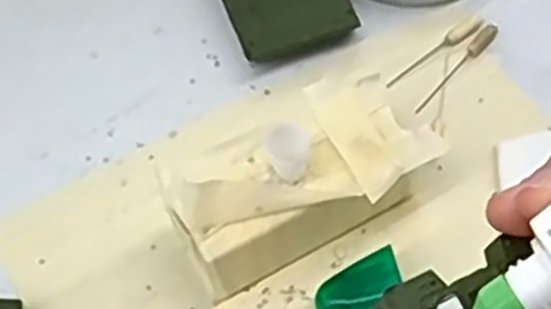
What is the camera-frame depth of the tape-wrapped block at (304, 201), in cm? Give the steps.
Edges: (195, 263), (437, 130)
Physical size across the line of sight ≈ 9.3 cm
Apparent size = √((437 − 195)² + (263 − 130)²) = 276 px
Focal length ≈ 850 px
Depth = focal length × physical size / apparent size = 850 × 9.3 / 276 = 28.6 cm
